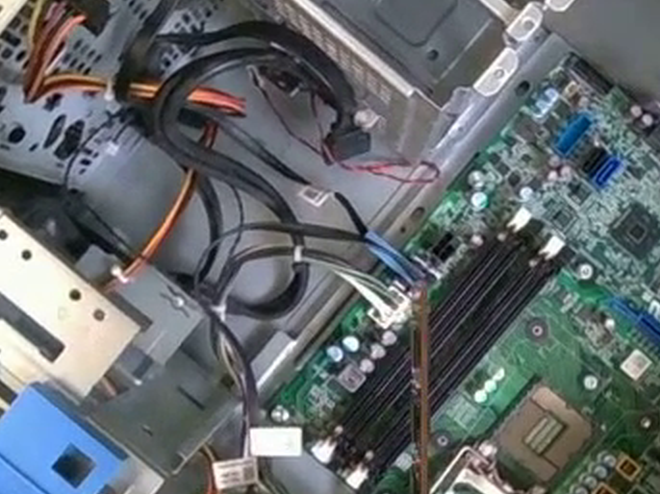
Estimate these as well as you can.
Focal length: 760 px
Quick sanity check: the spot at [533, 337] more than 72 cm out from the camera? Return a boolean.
False
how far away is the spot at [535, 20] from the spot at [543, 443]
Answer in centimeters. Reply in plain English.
Straight-line distance, the spot at [543, 443] to the spot at [535, 20]: 22.5 cm.
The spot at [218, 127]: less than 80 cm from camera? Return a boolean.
True
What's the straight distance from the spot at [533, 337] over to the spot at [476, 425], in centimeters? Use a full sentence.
A string stretched from the spot at [533, 337] to the spot at [476, 425] would measure 5.5 cm.
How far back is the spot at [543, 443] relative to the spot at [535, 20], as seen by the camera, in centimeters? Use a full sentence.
The front-to-back separation from the spot at [535, 20] back to the spot at [543, 443] is 13.7 cm.
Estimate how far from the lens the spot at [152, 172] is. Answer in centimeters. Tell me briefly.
The spot at [152, 172] sits 40.5 cm from the camera.
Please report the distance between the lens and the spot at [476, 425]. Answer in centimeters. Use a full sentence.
The spot at [476, 425] lies at roughly 38.5 cm from the camera.
